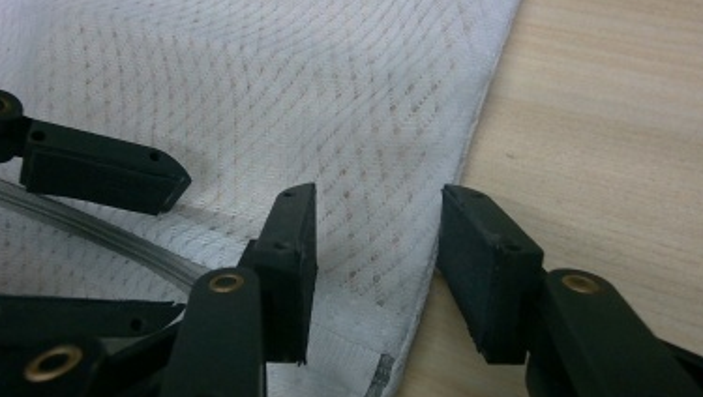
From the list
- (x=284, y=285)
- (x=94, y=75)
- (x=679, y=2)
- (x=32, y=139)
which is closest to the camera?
(x=284, y=285)

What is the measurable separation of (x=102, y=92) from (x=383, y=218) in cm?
12.0

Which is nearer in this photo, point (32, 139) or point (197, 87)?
point (32, 139)

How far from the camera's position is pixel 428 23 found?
13.3cm

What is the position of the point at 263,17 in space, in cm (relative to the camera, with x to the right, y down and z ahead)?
(-3.3, -6.7, 14.9)

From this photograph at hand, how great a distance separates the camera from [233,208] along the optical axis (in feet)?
0.423

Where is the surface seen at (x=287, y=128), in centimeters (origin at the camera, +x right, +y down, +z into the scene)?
(-2.1, -2.3, 13.3)

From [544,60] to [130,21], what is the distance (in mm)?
156

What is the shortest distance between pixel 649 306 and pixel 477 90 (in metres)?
0.073

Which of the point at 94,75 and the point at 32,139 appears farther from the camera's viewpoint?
the point at 94,75

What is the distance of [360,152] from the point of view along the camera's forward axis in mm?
125

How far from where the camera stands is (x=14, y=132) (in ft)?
0.325

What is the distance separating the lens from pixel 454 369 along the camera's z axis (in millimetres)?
105

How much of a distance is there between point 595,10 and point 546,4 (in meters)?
0.014

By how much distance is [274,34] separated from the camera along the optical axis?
145 millimetres

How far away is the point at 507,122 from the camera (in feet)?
0.398

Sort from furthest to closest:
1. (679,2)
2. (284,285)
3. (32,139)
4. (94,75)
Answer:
(94,75) > (679,2) > (32,139) > (284,285)

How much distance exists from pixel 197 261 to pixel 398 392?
6.8 cm

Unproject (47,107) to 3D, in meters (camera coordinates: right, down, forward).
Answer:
(-0.120, -0.036, 0.156)

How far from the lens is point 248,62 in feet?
0.472

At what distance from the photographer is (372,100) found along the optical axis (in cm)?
12.9

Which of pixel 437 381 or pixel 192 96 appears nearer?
pixel 437 381

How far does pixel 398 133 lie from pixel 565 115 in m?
0.048
